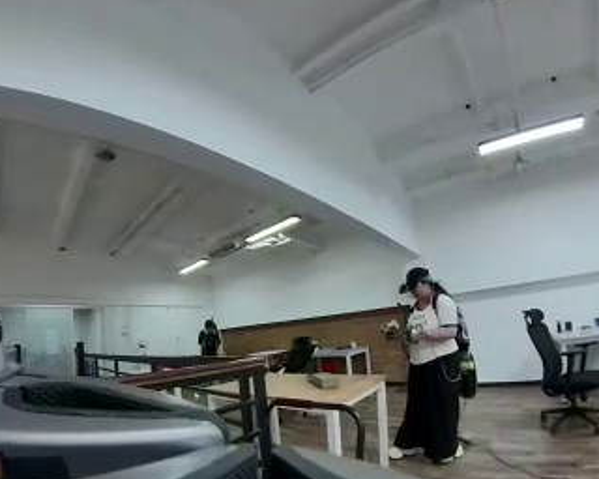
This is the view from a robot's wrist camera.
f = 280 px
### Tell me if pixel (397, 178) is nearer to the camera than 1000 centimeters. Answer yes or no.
yes

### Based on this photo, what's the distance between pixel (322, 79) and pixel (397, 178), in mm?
around 2288 millimeters

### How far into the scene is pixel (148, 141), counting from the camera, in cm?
around 136.1 centimeters

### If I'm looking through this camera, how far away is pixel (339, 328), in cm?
around 543.8 centimeters

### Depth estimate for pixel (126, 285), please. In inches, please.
around 225.9 inches

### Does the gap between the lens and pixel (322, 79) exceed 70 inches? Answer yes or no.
yes

